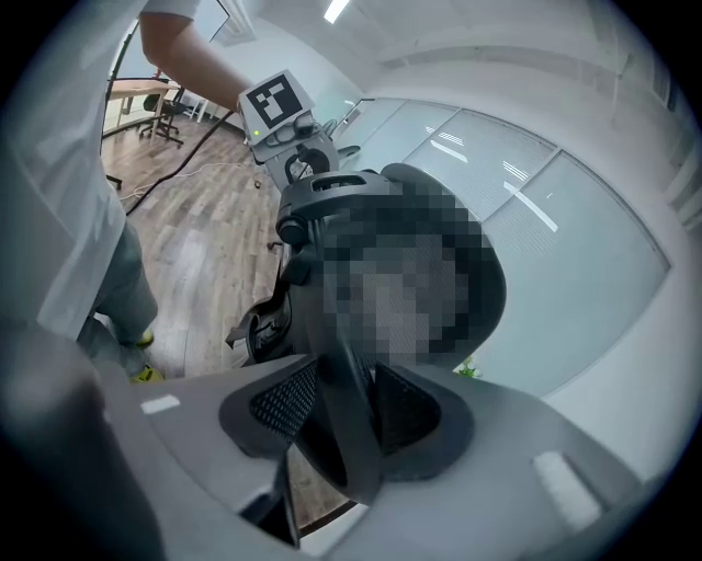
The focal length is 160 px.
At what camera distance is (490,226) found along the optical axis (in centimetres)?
84.1

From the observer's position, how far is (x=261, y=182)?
2096 millimetres

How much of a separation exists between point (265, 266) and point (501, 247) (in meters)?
1.700

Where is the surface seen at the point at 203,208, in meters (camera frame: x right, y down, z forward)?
(-1.296, -0.610, 1.135)

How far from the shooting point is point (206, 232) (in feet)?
3.480

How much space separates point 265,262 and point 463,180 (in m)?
1.730

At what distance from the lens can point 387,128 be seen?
176.9cm

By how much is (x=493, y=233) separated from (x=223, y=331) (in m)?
1.719

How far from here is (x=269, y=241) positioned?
5.018 ft

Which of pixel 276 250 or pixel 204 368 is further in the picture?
pixel 276 250

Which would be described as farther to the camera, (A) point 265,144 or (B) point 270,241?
(B) point 270,241

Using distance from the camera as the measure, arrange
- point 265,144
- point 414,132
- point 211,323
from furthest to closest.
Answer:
point 414,132 → point 211,323 → point 265,144

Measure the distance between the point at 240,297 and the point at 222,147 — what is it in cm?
271.3

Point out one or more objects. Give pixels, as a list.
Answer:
- chair [150,103]

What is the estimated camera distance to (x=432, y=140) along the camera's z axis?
1.250 meters

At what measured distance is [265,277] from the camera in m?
1.252

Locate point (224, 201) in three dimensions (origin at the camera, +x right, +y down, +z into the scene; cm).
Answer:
(-127.5, -77.9, 137.6)

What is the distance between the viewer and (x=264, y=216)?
1717mm
